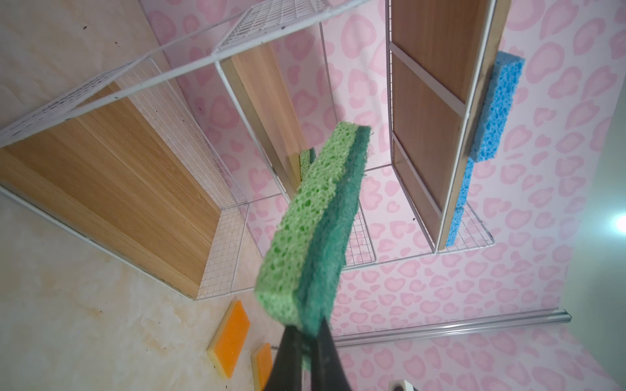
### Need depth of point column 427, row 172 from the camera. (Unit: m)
0.280 m

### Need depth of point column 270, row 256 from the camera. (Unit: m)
0.072 m

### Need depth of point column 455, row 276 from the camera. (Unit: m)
0.748 m

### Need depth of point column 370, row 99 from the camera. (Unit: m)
0.515 m

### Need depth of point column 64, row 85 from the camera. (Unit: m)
0.263 m

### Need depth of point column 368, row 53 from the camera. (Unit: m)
0.475 m

